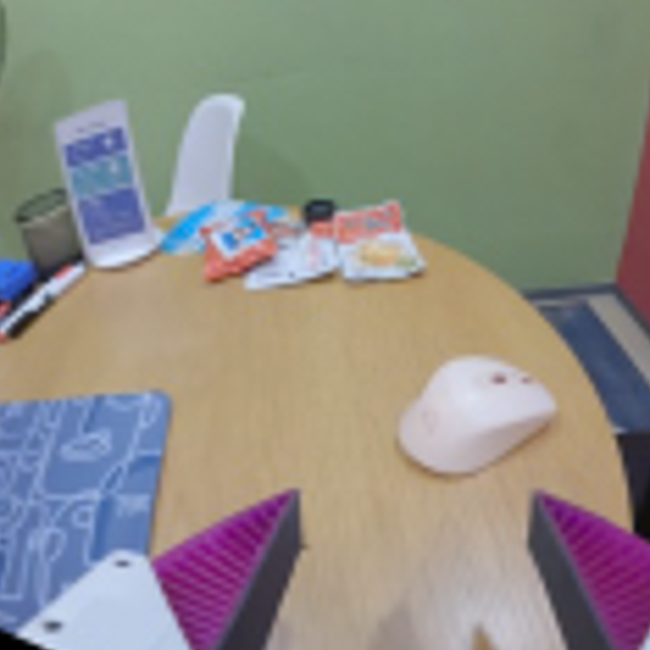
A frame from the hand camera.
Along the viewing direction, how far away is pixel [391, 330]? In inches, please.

approximately 16.8 in

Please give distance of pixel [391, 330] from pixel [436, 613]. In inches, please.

approximately 9.9 in

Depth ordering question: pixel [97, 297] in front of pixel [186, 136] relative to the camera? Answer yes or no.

yes

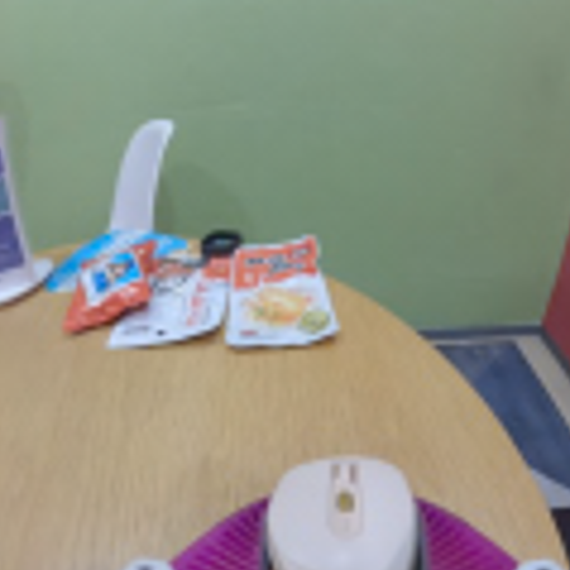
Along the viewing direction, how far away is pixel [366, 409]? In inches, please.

approximately 9.9 in

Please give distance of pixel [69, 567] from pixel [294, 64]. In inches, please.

approximately 44.0 in

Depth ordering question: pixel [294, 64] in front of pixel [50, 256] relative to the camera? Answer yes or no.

no

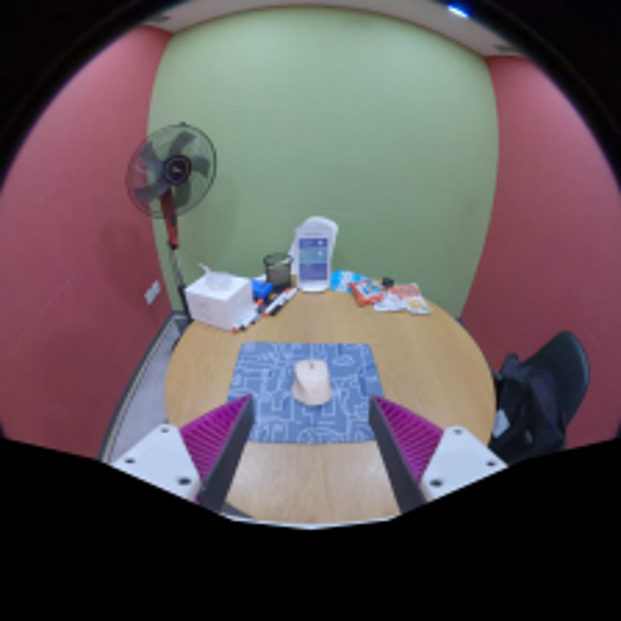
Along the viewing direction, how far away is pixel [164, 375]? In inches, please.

approximately 52.1 in

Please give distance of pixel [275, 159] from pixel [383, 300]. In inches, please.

approximately 40.8 in

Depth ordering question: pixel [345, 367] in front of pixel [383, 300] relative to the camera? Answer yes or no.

yes

